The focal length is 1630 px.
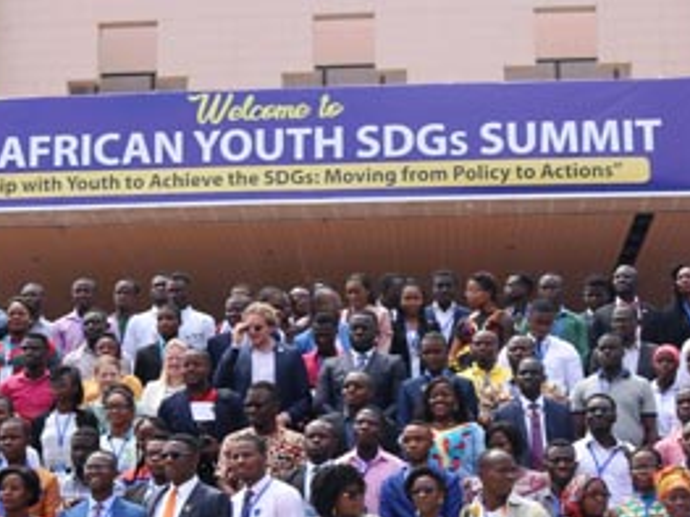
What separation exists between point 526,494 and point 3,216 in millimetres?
7698

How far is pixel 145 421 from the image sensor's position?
9.67 m

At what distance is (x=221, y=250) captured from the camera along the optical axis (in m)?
17.1

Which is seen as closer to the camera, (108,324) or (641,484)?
(641,484)

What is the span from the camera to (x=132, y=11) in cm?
2431

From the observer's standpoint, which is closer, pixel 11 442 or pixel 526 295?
pixel 11 442

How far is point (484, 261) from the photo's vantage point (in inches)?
699

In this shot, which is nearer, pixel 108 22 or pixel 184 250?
pixel 184 250

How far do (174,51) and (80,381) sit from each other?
45.6 ft

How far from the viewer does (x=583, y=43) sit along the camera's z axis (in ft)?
79.7

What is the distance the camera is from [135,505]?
900 cm

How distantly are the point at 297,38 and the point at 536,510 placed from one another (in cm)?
1584

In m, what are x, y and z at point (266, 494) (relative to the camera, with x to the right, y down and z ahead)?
(-0.42, 1.25, 8.65)

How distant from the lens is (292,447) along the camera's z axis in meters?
9.79

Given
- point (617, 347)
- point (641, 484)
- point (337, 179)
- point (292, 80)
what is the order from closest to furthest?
point (641, 484)
point (617, 347)
point (337, 179)
point (292, 80)

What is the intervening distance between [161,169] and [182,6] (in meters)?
9.35

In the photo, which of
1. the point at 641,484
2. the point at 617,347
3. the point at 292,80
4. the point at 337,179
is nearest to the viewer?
the point at 641,484

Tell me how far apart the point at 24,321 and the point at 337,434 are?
304 cm

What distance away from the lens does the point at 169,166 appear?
15.4m

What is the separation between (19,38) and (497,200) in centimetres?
1114

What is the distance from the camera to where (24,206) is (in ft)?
50.5

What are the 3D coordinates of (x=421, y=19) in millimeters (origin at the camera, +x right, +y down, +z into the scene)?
(1094, -3479, 24079)

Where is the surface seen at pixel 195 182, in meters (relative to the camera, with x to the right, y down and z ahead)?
(-1.41, -0.72, 15.34)
